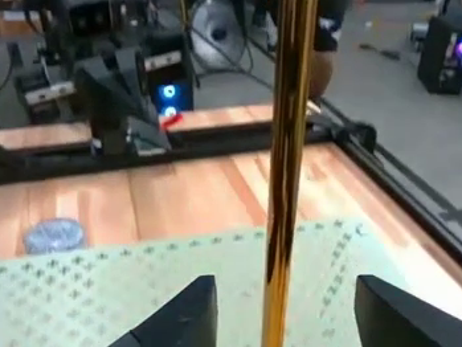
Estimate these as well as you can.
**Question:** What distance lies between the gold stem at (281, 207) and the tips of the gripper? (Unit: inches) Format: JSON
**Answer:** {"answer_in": 1}

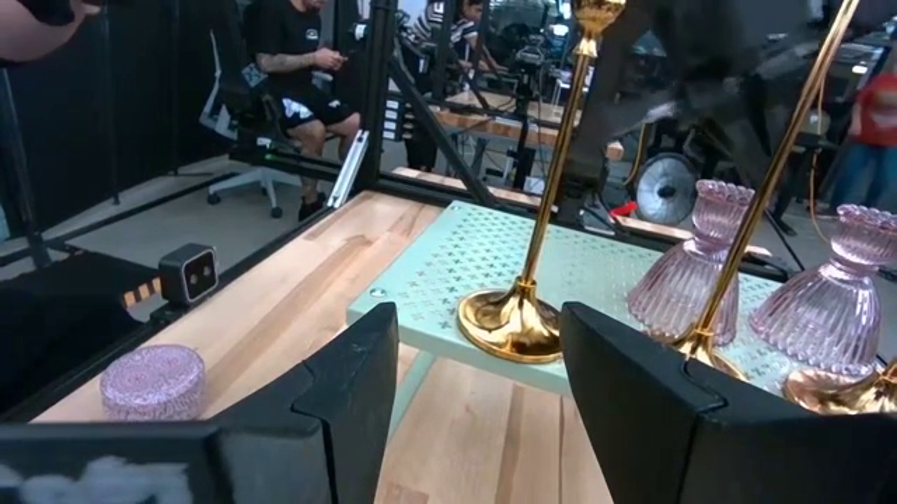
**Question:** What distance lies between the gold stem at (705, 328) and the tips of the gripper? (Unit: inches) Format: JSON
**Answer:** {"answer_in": 7}

